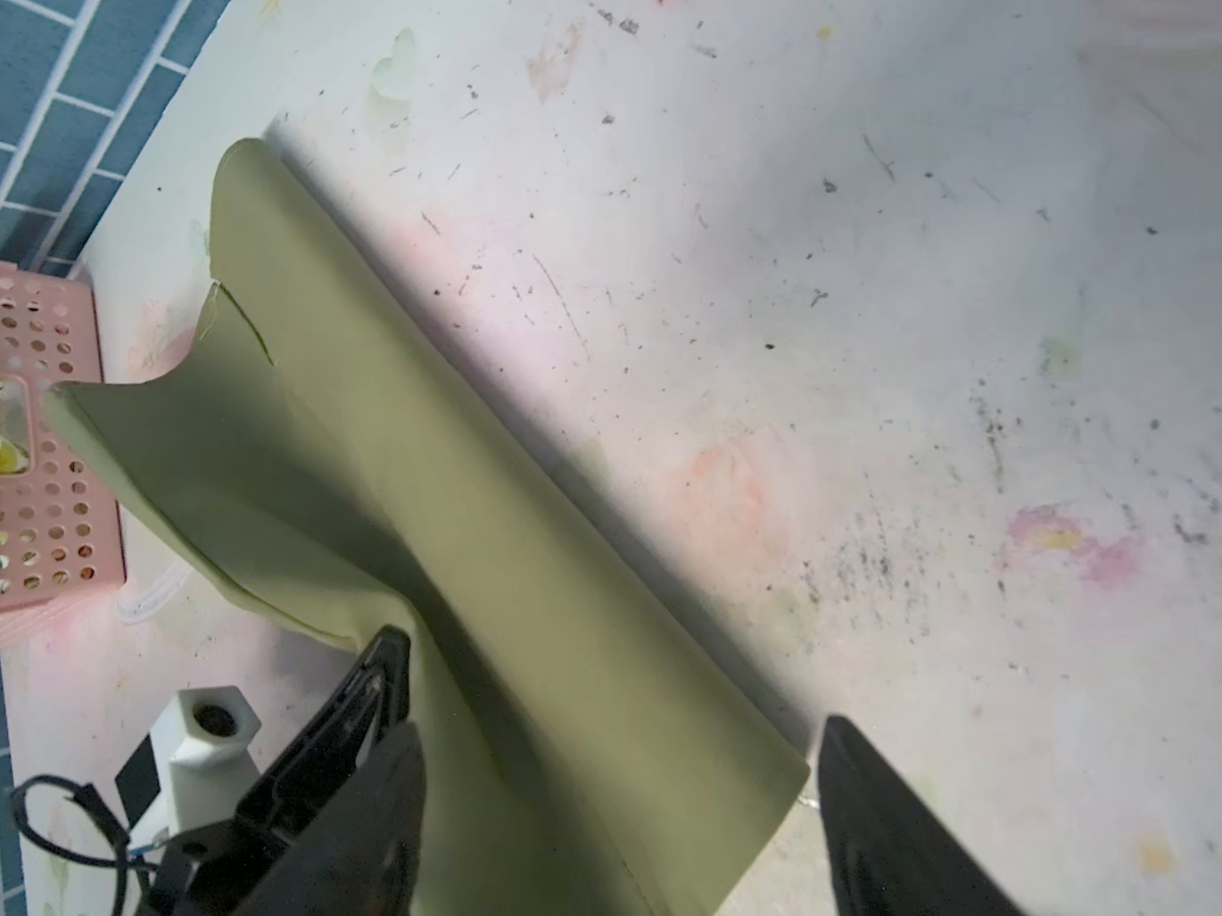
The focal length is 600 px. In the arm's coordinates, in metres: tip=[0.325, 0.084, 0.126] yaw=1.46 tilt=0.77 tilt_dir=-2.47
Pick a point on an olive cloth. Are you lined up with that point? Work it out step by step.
Olive cloth: at (350, 495)
Spot straight below the gripper: (811, 596)
Gap right in the image ≈ -0.213 m
Gap up in the image ≈ 0.021 m
Image right, in the arm's axes = (cos(yaw), sin(yaw)) = (cos(1.46), sin(1.46)) = (0.111, 0.994)
Image up, in the arm's axes = (-sin(yaw), cos(yaw)) = (-0.994, 0.111)
Move = gap right * image right + gap up * image up = -0.213 * (0.111, 0.994) + 0.021 * (-0.994, 0.111) = (-0.045, -0.209) m
Goal = tip + move = (0.325, 0.084) + (-0.045, -0.209) = (0.280, -0.125) m
Distance to move = sqrt((-0.045)^2 + (-0.209)^2) = 0.214 m
Lined up (within 0.02 m)? 0.214 >= 0.02, so no
